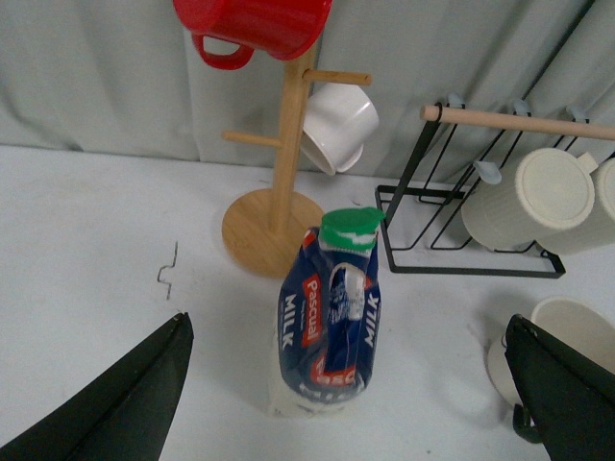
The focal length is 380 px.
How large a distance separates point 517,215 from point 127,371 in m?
0.345

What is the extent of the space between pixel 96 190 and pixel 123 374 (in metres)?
0.449

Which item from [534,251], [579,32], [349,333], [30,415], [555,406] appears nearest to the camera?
[555,406]

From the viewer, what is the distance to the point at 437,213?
50.4 cm

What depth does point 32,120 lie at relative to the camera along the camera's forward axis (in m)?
0.438

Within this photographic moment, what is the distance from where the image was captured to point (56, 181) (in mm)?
458

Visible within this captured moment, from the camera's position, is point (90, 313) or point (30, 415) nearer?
point (30, 415)

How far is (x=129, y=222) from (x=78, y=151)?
0.465ft

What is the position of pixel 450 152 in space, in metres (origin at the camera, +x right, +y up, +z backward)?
(0.170, 0.100, -0.455)

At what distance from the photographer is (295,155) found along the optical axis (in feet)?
1.141

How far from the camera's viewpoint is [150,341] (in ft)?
0.277

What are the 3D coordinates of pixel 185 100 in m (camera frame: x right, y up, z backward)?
(-0.130, 0.146, -0.409)

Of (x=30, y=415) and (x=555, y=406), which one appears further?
(x=30, y=415)

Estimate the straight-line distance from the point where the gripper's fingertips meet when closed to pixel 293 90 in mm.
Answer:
234

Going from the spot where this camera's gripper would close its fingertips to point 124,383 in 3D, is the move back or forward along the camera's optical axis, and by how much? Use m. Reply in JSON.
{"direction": "back", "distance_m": 0.029}

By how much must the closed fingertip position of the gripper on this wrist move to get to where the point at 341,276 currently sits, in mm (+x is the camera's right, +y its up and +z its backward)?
(8, 2, -84)

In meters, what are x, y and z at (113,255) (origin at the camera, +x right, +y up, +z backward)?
(-0.208, -0.021, -0.410)

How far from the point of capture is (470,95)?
1.327 feet

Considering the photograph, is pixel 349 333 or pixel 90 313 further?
pixel 90 313

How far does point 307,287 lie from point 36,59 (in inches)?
13.25

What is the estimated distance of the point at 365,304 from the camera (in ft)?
0.633

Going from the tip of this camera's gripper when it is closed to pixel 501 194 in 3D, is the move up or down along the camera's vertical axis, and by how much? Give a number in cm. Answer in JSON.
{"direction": "up", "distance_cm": 6.0}

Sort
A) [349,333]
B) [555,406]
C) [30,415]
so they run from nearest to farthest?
1. [555,406]
2. [349,333]
3. [30,415]

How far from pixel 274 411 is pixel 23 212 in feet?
1.169

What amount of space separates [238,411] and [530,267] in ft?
1.264

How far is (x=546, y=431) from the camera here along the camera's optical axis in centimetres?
8.5

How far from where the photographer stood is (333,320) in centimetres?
18.2
